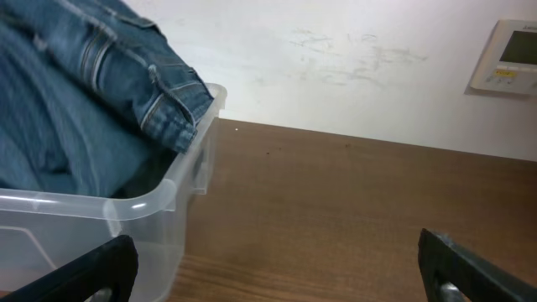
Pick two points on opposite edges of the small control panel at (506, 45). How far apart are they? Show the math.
Actual size ≈ 12.4 cm
Edges: (503, 90), (509, 21)
Size in pixels = √((509 − 503)² + (90 − 21)²) = 69 px
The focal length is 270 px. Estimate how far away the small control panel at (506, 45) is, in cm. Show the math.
Depth = focal length × actual size ÷ size in pixels = 270 × 12.4 ÷ 69 = 48.5 cm
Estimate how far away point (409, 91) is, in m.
0.56
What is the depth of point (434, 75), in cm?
53.9
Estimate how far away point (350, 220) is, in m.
0.37
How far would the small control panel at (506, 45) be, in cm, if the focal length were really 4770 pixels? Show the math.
Depth = focal length × actual size ÷ size in pixels = 4770 × 12.4 ÷ 69 = 857.2 cm
